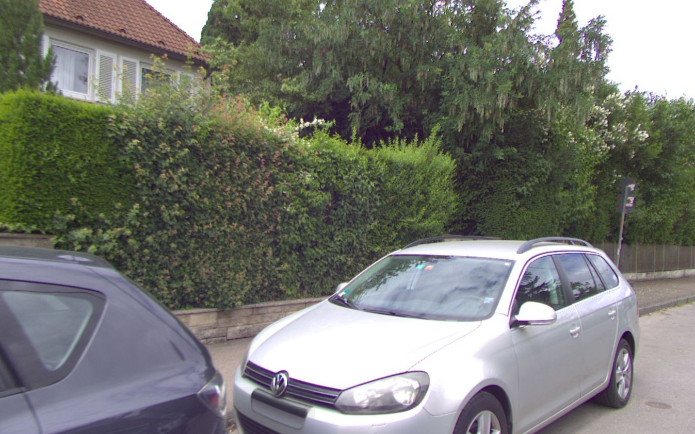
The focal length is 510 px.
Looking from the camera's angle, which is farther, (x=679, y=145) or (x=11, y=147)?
(x=679, y=145)

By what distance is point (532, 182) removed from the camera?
35.6 ft

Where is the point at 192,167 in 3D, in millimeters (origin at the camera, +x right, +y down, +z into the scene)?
(-1780, -551, 5732)

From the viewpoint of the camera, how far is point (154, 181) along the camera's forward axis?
536 cm

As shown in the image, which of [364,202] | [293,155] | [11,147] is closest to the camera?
[11,147]

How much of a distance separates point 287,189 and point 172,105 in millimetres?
1780

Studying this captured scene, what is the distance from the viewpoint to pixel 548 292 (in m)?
4.17

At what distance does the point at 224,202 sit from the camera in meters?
6.05

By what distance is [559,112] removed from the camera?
40.8ft

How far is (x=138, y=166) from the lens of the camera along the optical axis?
516 cm

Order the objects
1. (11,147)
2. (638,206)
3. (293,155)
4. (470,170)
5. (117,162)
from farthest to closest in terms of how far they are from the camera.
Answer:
1. (638,206)
2. (470,170)
3. (293,155)
4. (117,162)
5. (11,147)

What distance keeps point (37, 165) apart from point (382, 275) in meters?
3.33

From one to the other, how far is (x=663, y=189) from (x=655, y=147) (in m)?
2.81

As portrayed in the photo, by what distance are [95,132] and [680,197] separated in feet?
67.8

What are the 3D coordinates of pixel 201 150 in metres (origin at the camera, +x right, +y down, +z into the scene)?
(-1.68, -0.74, 5.78)

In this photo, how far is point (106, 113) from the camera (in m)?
4.99

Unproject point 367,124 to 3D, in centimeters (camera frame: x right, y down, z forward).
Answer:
(40, -196, 1150)

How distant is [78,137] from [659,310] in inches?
453

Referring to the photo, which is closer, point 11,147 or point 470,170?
point 11,147

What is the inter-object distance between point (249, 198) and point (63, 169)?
7.15ft

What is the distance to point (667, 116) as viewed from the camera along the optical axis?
16.0 meters

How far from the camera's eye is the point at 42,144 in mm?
4566
